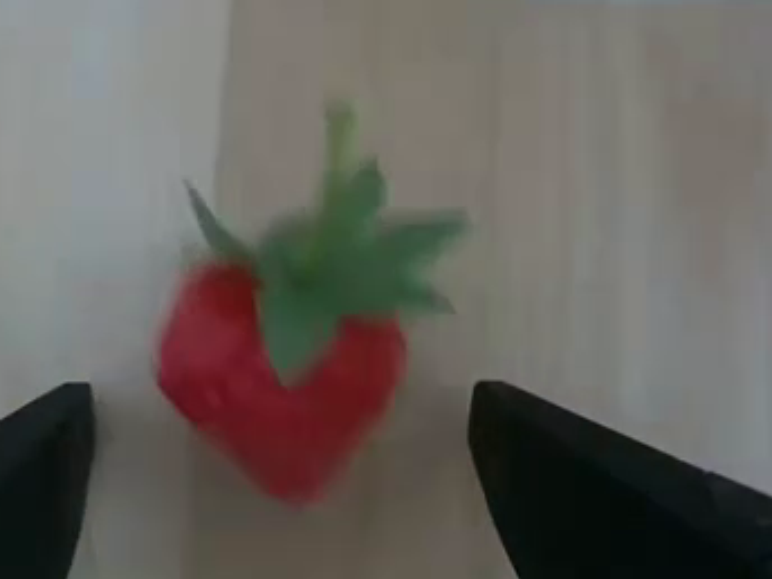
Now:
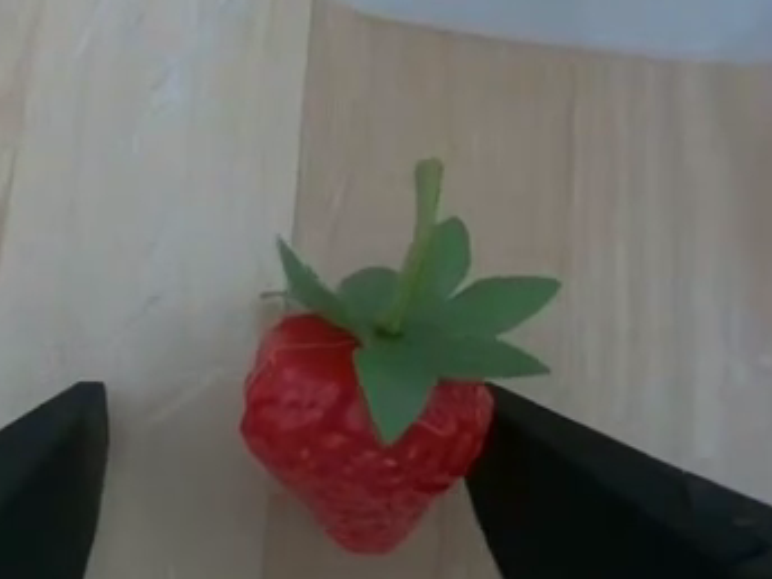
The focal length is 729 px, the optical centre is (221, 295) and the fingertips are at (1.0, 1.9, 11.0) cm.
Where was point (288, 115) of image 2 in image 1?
[207, 63]
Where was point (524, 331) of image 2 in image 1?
[440, 277]
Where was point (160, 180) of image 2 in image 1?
[78, 132]
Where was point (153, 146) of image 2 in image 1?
[72, 98]
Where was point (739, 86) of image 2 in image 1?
[668, 23]
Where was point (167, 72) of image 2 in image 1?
[89, 23]
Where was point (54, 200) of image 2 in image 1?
out of view
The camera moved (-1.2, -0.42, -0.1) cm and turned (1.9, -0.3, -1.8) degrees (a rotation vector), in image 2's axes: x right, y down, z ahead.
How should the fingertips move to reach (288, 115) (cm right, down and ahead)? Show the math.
Same point in image 1: (207, 63)
Lens distortion: small
Without the rotation = (207, 63) rotated by (-1.9, 0.3, 1.8) degrees = (218, 89)
Disparity in x = 218 - 288 = -70 px
Pixels from centre = 218 - 221 = -3 px
Depth = (focal length × move right - pixels from centre × move ahead) / disparity = (729 × (-1.2) - (-3) × (-0.1)) / (-70) = (-874.8 - 0.3) / (-70) = -875.1 / (-70) = 12.5 cm
Right of the camera = (x - centre x) × depth / focal length = (288 - 221) × 12.5 / 729 = 1.1 cm
Down from the camera = (y - centre y) × depth / focal length = (115 - 295) × 12.5 / 729 = -3.1 cm
Offset = (right, down, depth) - fingertips = (1.1, -3.1, 12.5) - (1.0, 1.9, 11.0) = (0.1, -5.0, 1.5) cm
Would the fingertips close on that exact spot? no
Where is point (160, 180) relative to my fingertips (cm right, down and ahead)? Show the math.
Same point in image 1: (78, 132)
Lens distortion: small
Without the rotation = (78, 132) rotated by (-1.9, 0.3, 1.8) degrees = (88, 153)
Disparity in x = 88 - 160 = -72 px
Pixels from centre = 88 - 221 = -133 px
Depth = (focal length × move right - pixels from centre × move ahead) / disparity = (729 × (-1.2) - (-133) × (-0.1)) / (-72) = (-874.8 - 13.3) / (-72) = -888.1 / (-72) = 12.3 cm
Right of the camera = (x - centre x) × depth / focal length = (160 - 221) × 12.3 / 729 = -1.0 cm
Down from the camera = (y - centre y) × depth / focal length = (180 - 295) × 12.3 / 729 = -1.9 cm
Offset = (right, down, depth) - fingertips = (-1.0, -1.9, 12.3) - (1.0, 1.9, 11.0) = (-2.0, -3.8, 1.3) cm
Would the fingertips close on that exact spot? no
